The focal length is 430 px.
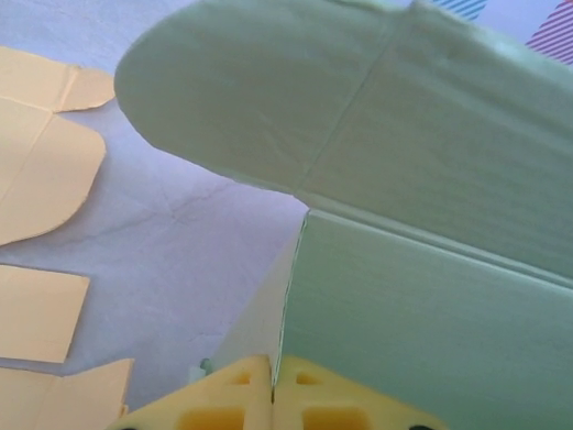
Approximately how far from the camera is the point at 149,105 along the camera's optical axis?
0.067 m

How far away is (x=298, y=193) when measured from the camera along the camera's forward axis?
8.5 cm

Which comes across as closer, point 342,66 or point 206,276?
point 342,66

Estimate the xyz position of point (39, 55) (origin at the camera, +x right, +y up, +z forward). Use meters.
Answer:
(-0.152, 0.098, 0.257)

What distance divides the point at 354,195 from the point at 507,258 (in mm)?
45

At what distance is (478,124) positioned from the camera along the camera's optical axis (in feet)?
0.239

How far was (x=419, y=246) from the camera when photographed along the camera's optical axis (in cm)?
10.1

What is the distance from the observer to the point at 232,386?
76 millimetres

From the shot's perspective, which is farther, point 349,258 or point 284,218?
point 284,218

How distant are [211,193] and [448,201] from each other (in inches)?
6.84

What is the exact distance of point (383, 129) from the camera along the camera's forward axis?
0.073 meters

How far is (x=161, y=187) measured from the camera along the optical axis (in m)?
0.233

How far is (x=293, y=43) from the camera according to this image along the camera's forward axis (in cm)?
6.1

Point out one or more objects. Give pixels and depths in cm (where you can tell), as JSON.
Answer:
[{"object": "orange blank", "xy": [1, 175], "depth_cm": 20.0}, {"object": "box", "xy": [451, 283]}]

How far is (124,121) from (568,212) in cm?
23.2

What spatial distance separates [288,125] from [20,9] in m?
0.303

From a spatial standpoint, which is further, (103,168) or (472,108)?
(103,168)

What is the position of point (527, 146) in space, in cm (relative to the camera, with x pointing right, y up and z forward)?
(4.2, 1.2, 7.6)
